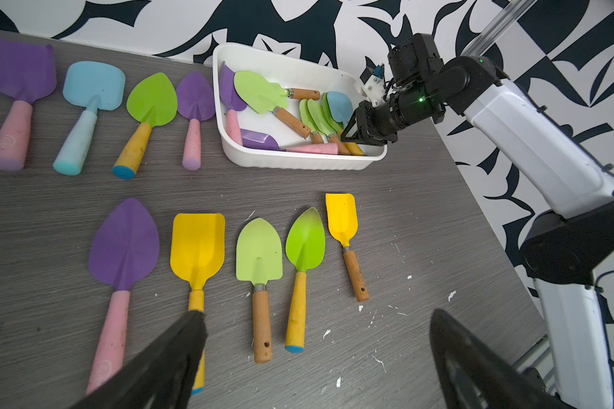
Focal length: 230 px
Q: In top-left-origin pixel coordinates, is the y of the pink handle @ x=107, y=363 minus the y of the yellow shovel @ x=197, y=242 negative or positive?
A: positive
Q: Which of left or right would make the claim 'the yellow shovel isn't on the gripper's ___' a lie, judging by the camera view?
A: left
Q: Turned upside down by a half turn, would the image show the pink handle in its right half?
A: yes
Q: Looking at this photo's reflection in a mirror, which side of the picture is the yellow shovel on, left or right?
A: right
